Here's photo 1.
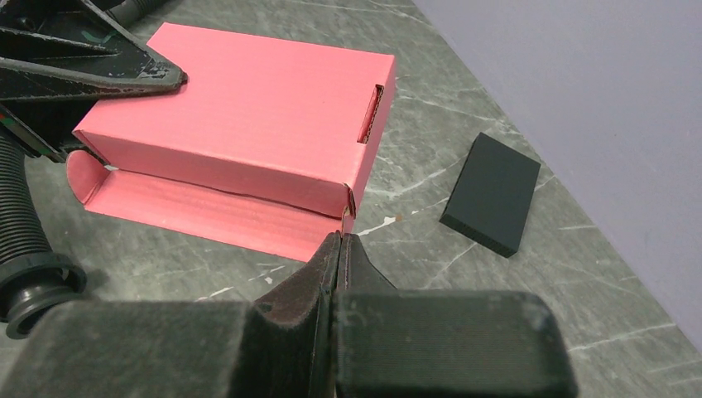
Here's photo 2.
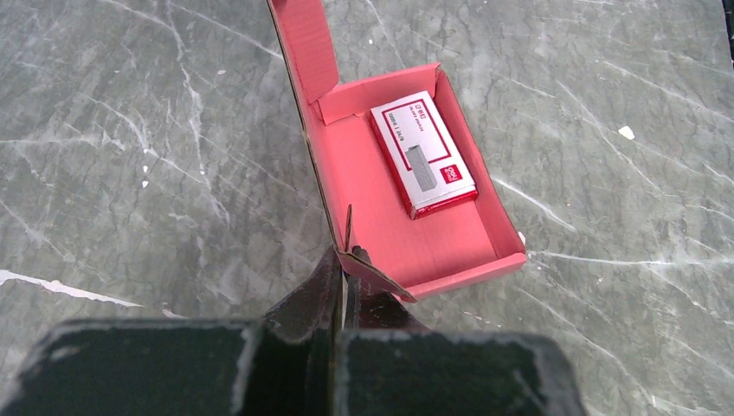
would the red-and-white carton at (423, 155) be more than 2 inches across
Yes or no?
No.
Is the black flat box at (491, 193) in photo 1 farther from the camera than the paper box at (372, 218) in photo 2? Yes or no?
Yes.
